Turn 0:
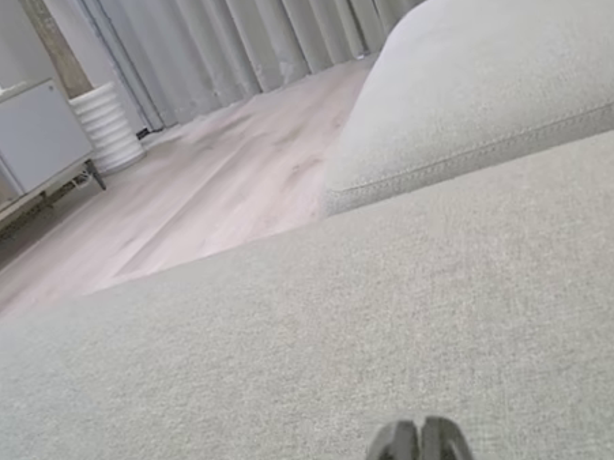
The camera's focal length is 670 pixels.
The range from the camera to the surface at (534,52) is 0.71 m.
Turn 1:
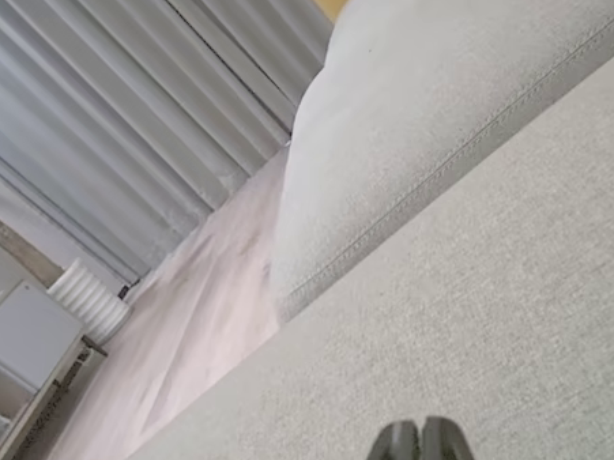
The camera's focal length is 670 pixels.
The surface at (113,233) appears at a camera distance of 4.20 m.
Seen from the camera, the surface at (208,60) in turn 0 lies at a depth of 4.07 m.
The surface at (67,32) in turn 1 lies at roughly 3.84 m from the camera.
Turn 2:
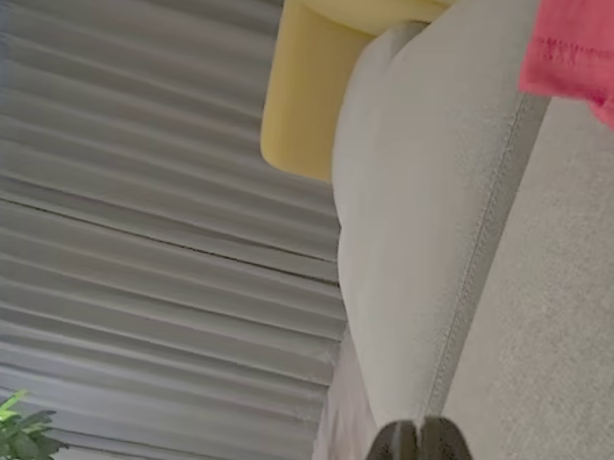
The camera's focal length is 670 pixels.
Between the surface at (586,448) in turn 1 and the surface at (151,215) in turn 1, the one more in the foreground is the surface at (586,448) in turn 1.
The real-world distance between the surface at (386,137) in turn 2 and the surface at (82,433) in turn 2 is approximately 3.64 m.
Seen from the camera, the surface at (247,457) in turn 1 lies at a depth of 0.32 m.
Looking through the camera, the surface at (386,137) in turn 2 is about 1.12 m away.
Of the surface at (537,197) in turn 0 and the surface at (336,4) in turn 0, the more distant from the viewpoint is the surface at (336,4) in turn 0.
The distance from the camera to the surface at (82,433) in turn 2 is 4.14 m.
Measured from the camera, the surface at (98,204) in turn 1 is 4.15 m away.
